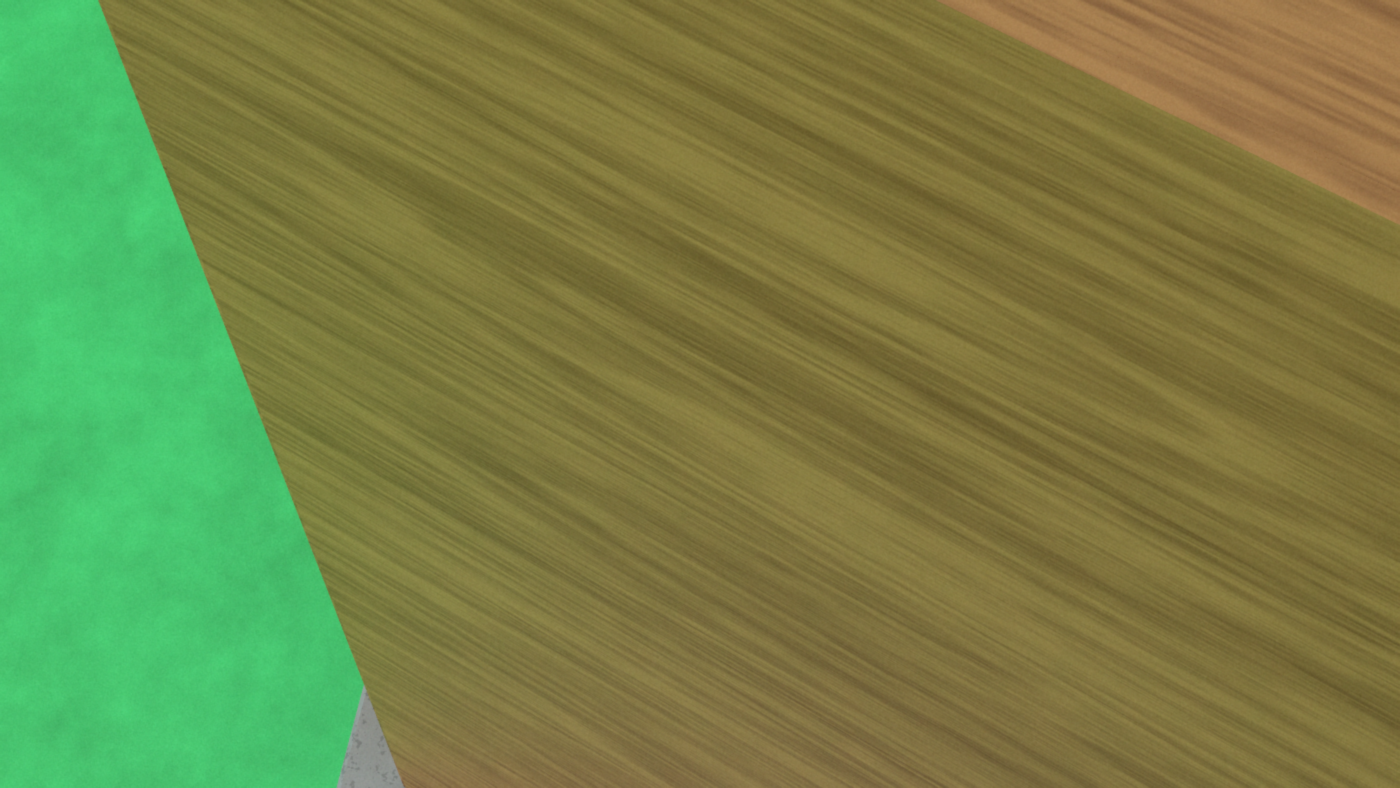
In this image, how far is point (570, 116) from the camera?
345 mm

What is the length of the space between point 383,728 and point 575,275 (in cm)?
41.3

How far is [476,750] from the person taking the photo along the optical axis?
72.0 cm

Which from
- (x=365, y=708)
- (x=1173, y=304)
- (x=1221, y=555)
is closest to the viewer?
(x=1173, y=304)

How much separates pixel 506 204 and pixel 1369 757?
0.17 m

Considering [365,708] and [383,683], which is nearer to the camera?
[383,683]

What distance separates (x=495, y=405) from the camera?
0.46 metres

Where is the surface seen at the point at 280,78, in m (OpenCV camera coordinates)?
(-0.073, -0.055, 0.393)

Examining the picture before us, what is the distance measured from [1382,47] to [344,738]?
1.33m

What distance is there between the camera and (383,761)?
0.85 metres

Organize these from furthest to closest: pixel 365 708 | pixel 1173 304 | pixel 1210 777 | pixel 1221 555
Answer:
pixel 365 708 > pixel 1210 777 > pixel 1221 555 > pixel 1173 304

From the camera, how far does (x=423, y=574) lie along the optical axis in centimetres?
59.2

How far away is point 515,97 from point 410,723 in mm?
426

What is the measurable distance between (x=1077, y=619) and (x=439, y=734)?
380 mm

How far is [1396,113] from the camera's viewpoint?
0.863ft

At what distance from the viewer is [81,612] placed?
1.57 m

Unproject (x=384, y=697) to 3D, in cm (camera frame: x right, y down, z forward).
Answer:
(-10.3, 9.9, 73.2)

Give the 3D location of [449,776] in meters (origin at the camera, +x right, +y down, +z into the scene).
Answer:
(-0.086, 0.132, 0.773)

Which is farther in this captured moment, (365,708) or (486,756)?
(365,708)

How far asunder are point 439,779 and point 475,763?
56mm

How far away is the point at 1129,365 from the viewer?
313mm

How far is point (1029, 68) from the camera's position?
0.27 metres
